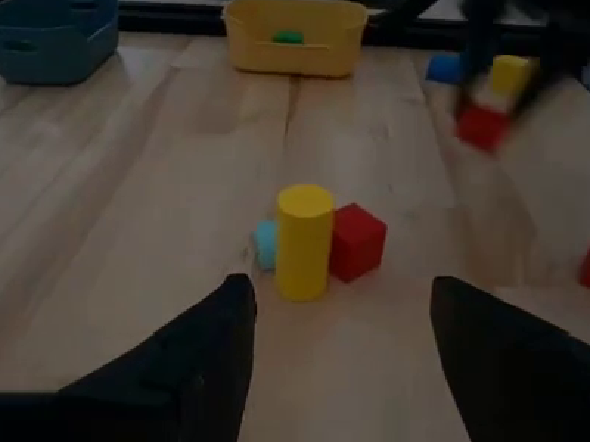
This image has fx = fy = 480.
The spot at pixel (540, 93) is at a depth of 11.7in.
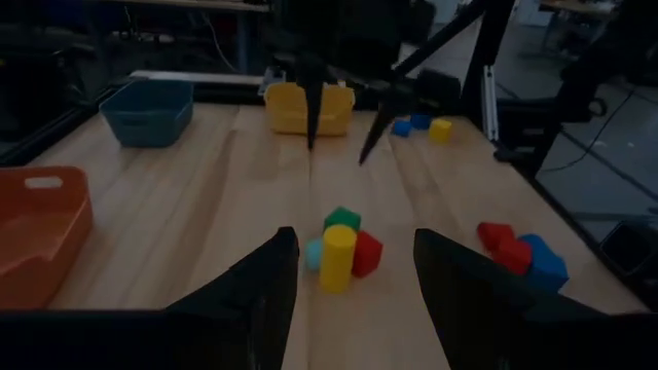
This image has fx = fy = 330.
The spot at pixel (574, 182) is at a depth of 83.7in.
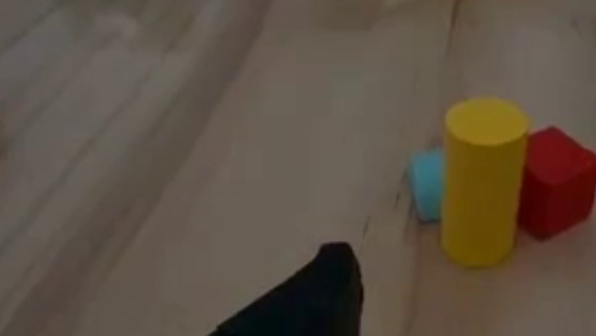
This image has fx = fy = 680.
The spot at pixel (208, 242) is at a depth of 11.2in.
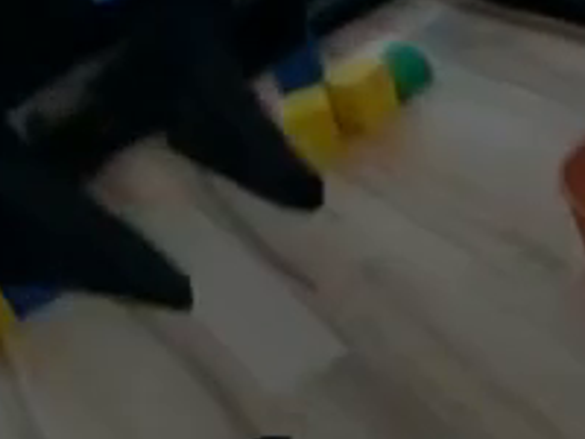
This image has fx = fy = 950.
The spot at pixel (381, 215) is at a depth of 19.6in.
